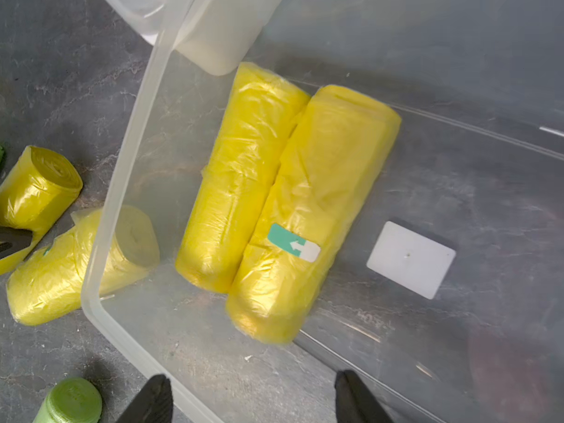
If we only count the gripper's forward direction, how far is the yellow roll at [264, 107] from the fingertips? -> around 132 mm
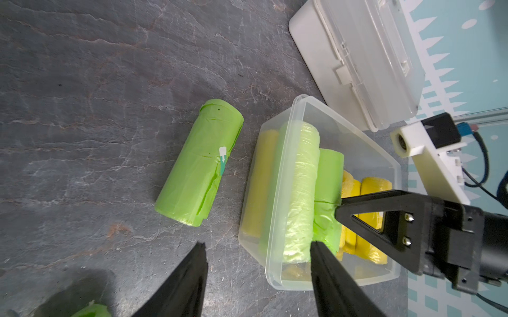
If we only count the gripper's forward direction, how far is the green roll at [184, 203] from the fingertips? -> around 65 mm
